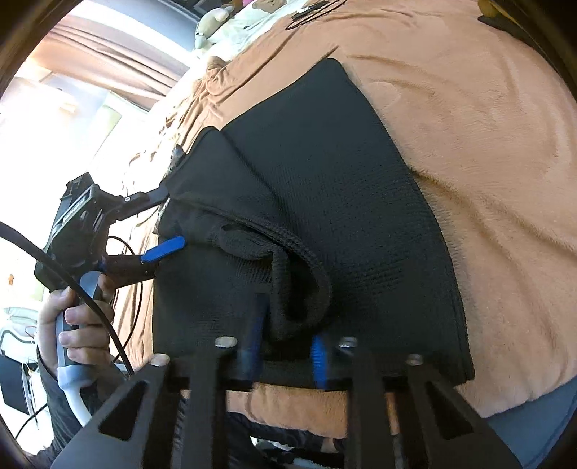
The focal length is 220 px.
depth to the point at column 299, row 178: 16.3 cm
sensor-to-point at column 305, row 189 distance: 15.7 cm
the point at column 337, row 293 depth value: 12.0 cm
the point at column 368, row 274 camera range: 11.6 cm
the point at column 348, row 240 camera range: 12.9 cm
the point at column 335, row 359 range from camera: 7.0 cm
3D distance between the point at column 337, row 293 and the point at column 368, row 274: 2.0 cm
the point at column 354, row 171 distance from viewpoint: 13.9 cm
